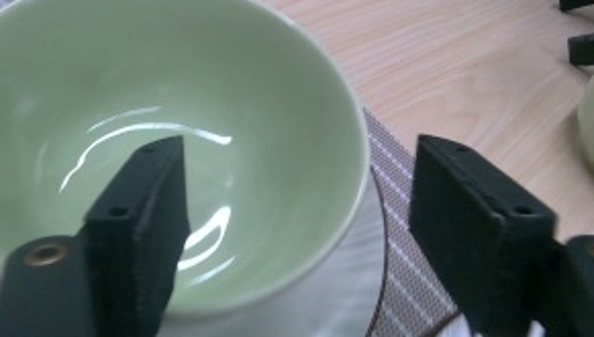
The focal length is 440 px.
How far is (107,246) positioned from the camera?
68mm

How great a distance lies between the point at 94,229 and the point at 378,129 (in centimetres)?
20.2

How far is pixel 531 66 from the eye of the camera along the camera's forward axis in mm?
338

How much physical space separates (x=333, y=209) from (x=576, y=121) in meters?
0.256

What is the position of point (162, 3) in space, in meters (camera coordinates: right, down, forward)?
(-0.050, -0.061, 0.157)

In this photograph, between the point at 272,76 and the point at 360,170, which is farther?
the point at 272,76

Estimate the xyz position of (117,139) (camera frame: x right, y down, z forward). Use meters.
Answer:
(-0.072, -0.011, 0.171)

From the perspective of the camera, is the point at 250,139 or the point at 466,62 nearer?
the point at 250,139

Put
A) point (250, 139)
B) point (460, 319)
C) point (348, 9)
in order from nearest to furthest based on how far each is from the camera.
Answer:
point (460, 319) → point (250, 139) → point (348, 9)

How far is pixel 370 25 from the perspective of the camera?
307mm

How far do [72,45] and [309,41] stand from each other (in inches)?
3.27

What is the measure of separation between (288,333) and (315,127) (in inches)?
2.97

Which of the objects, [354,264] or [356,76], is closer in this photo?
[354,264]

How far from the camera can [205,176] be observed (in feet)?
0.612

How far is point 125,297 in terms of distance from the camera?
70 millimetres

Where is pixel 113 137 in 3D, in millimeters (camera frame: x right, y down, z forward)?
(-73, -12, 170)

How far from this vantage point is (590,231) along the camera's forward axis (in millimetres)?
258

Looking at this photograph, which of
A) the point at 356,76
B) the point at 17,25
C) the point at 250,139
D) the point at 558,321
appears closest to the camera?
the point at 558,321

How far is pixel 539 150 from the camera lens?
0.284 m

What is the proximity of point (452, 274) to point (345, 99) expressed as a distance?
0.251 ft

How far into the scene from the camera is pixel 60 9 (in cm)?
13.5

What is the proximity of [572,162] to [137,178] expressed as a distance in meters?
0.287

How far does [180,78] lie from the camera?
0.571 feet
